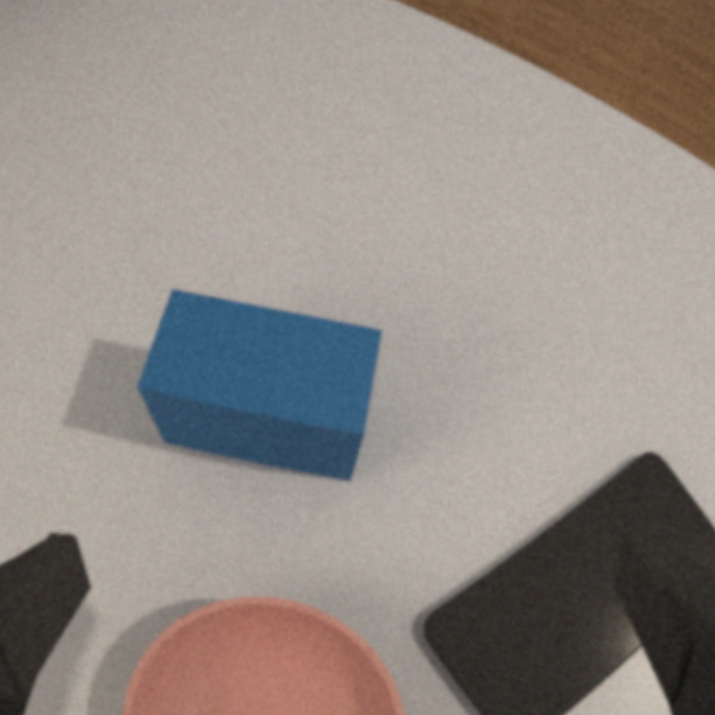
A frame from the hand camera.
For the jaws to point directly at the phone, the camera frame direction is down.
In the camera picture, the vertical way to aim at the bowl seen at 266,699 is down.
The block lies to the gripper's left.
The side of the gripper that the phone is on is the right.
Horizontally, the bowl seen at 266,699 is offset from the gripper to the left.
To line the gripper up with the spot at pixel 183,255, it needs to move 104 millimeters to the left.
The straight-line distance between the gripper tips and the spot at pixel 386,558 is 175 millimeters.
